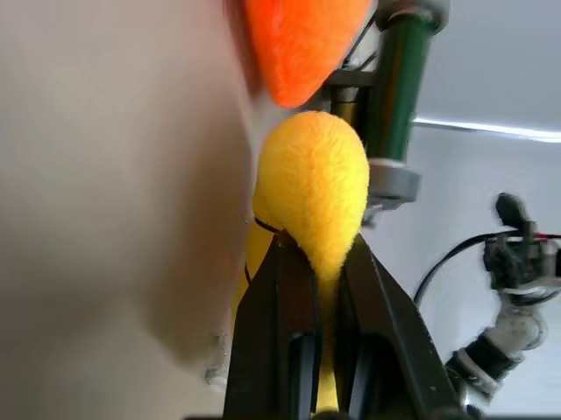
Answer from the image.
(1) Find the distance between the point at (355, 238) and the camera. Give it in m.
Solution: Looking through the camera, the point at (355, 238) is about 0.077 m away.
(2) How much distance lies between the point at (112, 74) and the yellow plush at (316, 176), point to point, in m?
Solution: A string stretched from the point at (112, 74) to the yellow plush at (316, 176) would measure 0.046 m.
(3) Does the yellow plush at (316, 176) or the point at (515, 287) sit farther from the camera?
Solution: For the yellow plush at (316, 176) versus the point at (515, 287), the deeper object is the point at (515, 287).
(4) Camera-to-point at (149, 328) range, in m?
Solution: In camera coordinates, the point at (149, 328) has a depth of 0.099 m.
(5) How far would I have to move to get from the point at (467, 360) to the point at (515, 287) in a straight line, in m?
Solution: As the crow flies, the point at (467, 360) to the point at (515, 287) is 0.124 m.
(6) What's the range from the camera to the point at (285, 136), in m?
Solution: In this image, the depth of the point at (285, 136) is roughly 0.077 m.
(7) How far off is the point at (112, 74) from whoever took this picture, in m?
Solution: As far as I can tell, the point at (112, 74) is 0.070 m from the camera.
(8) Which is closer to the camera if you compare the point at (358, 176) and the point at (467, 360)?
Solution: Of the point at (467, 360) and the point at (358, 176), the one nearer the lens is the point at (358, 176).
